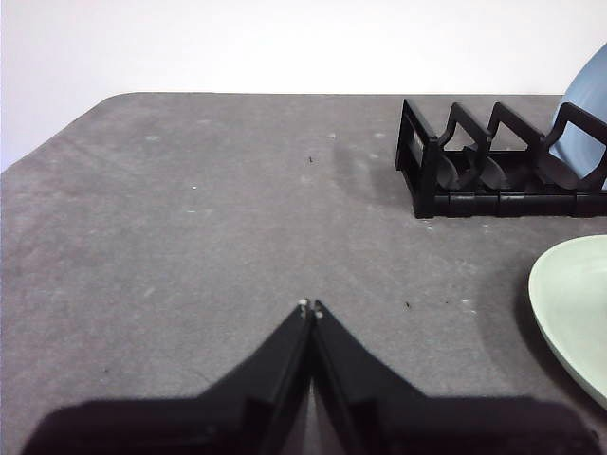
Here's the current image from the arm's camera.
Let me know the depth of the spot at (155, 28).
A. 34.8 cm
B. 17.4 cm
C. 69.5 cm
C
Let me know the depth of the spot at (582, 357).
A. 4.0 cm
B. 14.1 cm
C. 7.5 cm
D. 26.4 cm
D
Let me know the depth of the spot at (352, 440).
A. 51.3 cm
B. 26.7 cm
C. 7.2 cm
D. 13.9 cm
C
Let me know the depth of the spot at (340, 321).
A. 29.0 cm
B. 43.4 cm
A
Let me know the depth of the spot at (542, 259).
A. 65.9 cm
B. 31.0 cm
B
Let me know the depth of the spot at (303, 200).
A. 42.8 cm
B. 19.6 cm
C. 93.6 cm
A
